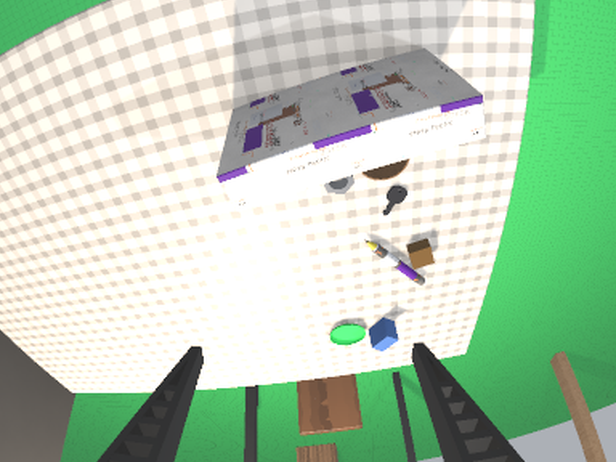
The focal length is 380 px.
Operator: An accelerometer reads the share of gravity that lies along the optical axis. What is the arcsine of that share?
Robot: 49 degrees
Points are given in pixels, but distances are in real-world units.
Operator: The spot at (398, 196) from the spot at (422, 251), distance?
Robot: 9 cm
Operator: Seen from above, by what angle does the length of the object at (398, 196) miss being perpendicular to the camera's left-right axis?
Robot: 25 degrees
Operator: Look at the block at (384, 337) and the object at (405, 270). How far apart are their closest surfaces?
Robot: 10 cm
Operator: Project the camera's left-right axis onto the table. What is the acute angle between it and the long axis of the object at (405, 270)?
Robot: 42 degrees
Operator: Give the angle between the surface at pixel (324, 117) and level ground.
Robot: 90 degrees
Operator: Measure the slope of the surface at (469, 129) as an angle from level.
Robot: 0 degrees
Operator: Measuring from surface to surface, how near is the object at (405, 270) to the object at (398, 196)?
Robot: 4 cm
